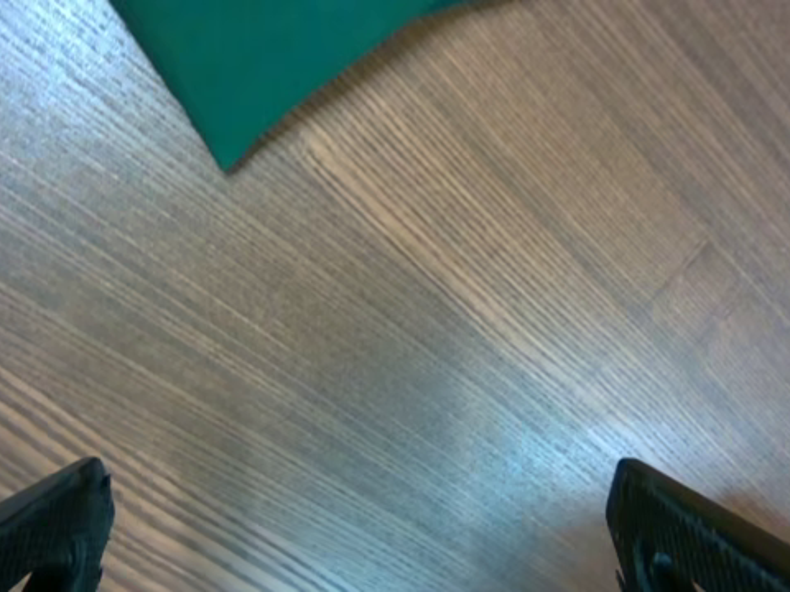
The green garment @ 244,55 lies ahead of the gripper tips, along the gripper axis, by 10.2cm.
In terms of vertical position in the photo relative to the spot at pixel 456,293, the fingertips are further down.
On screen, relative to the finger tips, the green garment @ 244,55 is higher.
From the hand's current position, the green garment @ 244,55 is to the left.
